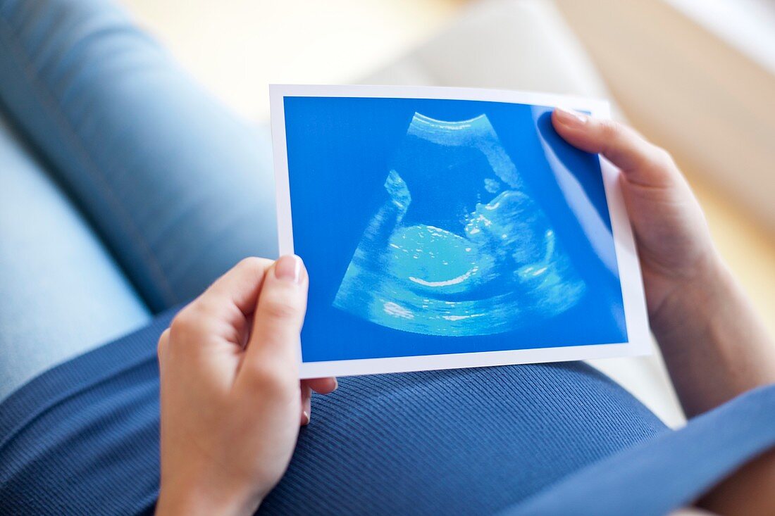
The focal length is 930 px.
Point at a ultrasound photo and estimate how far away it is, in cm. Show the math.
Position in the image: (447, 232)
Edges: (279, 177), (642, 294)
Span in the image = sqrt((642 - 279)^2 + (294 - 177)^2) = 381 px
True span ≈ 18.8 cm
Depth = focal length * true span / span in the image = 930 * 18.8 / 381 = 45.9 cm
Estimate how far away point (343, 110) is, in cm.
45.2
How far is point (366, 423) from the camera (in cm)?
41.5
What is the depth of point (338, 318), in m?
0.437
